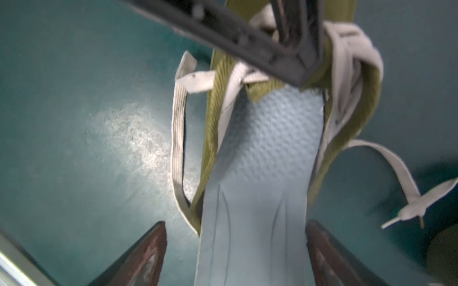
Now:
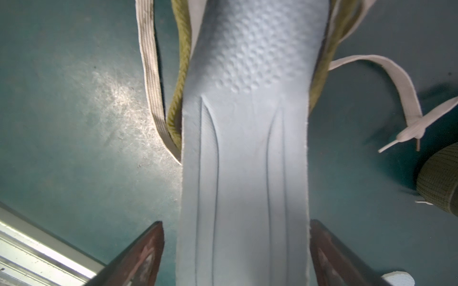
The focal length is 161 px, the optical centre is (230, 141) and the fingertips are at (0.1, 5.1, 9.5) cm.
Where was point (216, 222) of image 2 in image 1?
out of view
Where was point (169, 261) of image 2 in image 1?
out of view
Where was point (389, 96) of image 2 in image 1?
[387, 174]
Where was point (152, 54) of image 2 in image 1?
[180, 131]
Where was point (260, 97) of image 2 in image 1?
[267, 187]
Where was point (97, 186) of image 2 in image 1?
[111, 239]
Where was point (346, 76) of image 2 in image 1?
[348, 157]
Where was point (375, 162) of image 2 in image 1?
[381, 235]
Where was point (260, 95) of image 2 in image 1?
[267, 185]
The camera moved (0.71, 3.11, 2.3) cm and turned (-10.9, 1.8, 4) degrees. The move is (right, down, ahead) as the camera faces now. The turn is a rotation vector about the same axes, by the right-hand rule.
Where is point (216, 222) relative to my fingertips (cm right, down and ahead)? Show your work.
In image 1: out of view, so can't triangulate
Estimated depth ≈ 7.9 cm
Right of the camera ≈ -0.7 cm
Down from the camera ≈ 3.7 cm
From the fingertips = (right, down, depth) - fingertips = (-0.7, 3.7, 7.9) - (0.1, 5.1, 9.5) = (-0.8, -1.4, -1.6) cm
Is that point where the fingertips would close? no
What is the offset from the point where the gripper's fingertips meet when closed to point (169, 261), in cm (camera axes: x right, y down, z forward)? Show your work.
In image 1: out of view, so can't triangulate
Estimated depth ≈ 19.7 cm
Right of the camera ≈ -7.6 cm
Down from the camera ≈ 13.8 cm
From the fingertips = (right, down, depth) - fingertips = (-7.6, 13.8, 19.7) - (0.1, 5.1, 9.5) = (-7.7, 8.7, 10.2) cm
Is that point where the fingertips would close? no
